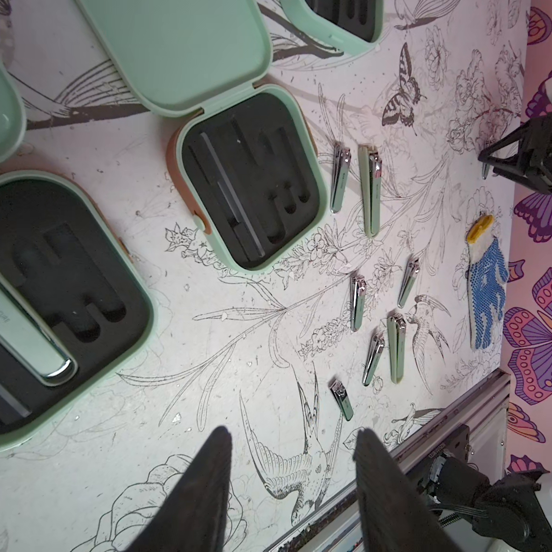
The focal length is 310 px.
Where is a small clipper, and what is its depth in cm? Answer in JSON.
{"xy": [395, 320], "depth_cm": 36.2}
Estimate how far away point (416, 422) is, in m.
0.44
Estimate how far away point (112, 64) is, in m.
0.18
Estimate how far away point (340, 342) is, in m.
0.32
